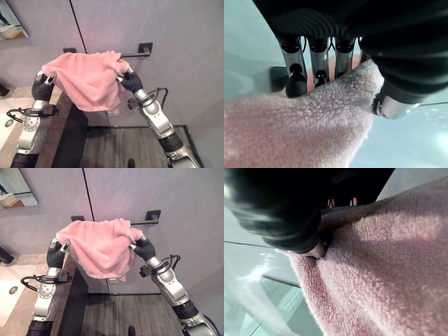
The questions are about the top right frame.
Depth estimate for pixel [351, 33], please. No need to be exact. roughly 7 centimeters
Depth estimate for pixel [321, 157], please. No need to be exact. roughly 10 centimeters
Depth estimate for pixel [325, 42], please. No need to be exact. roughly 14 centimeters
